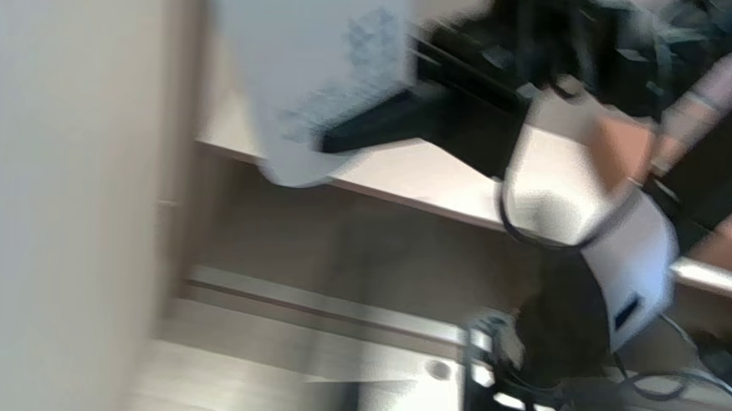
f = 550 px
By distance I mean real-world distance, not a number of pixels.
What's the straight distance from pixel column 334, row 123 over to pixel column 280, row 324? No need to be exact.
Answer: approx. 1002 mm
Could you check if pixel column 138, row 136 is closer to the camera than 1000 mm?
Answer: yes
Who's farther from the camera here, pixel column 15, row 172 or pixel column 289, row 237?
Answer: pixel column 289, row 237
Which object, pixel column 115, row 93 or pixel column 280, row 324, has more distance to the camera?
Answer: pixel column 280, row 324
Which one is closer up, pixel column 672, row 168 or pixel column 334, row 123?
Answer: pixel column 334, row 123
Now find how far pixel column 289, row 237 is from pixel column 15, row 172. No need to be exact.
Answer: approx. 916 mm
